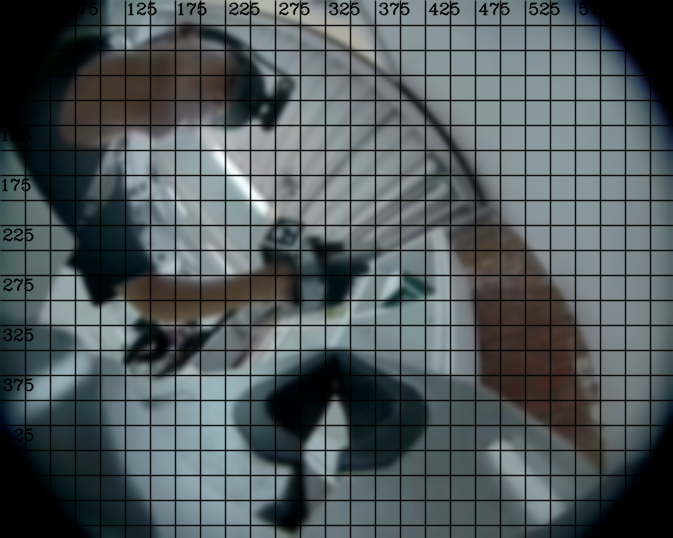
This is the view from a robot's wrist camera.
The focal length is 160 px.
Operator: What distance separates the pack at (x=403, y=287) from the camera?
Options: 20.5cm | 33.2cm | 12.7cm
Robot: 33.2cm
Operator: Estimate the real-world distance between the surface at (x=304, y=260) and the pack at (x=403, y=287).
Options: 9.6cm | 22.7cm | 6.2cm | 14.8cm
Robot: 22.7cm
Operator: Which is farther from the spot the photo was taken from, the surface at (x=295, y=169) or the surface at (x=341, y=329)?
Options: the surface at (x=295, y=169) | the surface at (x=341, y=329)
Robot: the surface at (x=295, y=169)
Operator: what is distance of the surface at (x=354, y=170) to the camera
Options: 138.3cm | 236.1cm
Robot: 138.3cm
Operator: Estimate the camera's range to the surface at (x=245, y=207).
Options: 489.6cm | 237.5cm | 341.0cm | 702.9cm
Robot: 237.5cm
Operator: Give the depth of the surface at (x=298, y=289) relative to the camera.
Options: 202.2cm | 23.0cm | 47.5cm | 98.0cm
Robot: 23.0cm
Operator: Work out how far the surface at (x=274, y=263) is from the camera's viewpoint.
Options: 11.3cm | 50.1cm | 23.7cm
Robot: 23.7cm
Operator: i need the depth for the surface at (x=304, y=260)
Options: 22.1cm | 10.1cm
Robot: 22.1cm
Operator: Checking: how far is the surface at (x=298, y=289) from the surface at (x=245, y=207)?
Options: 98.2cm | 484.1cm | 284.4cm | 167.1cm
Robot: 284.4cm
